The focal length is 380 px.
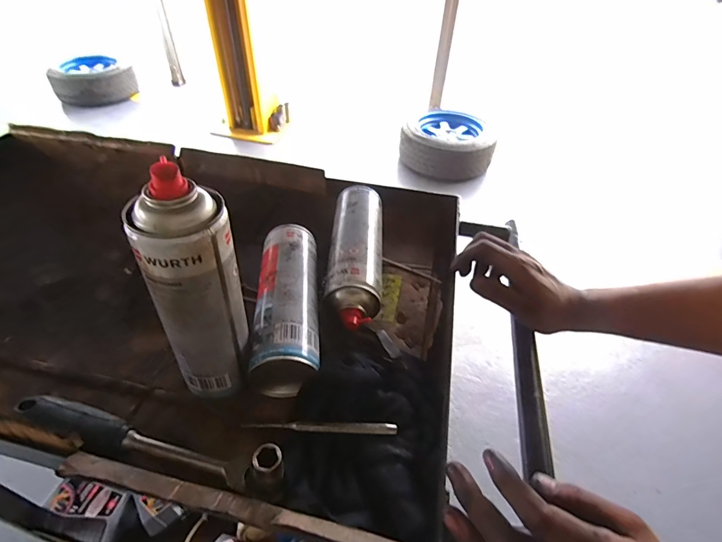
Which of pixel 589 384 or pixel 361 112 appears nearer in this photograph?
pixel 589 384

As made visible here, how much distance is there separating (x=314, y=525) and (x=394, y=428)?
10.1 cm

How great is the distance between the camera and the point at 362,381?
1.174 feet

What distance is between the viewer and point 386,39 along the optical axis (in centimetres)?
216.3

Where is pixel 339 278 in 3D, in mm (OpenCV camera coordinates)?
(-23, 8, 410)

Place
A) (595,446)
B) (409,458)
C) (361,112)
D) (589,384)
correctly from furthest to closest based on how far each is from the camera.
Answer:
(361,112) → (589,384) → (595,446) → (409,458)

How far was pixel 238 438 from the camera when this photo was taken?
13.06 inches

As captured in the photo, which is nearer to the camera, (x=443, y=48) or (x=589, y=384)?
(x=589, y=384)

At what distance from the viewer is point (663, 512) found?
101.1 centimetres

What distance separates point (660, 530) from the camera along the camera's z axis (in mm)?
994

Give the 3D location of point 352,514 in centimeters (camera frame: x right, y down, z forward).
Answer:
(-0.6, 18.0, 28.3)

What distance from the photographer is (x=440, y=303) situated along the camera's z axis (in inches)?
18.14

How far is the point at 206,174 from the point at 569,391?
1.267m

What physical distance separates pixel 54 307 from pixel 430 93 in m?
2.402

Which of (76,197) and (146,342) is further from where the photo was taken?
(76,197)

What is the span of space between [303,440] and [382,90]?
2.460 meters

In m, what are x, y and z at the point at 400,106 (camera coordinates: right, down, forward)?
(0.257, -1.065, 2.469)

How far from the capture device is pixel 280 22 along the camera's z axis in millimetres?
2047

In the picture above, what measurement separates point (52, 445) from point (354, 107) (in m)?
2.512

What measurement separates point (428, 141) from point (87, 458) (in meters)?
2.052

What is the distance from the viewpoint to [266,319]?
36.6cm

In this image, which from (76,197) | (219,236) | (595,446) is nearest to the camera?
(219,236)

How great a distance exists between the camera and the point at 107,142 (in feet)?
2.081
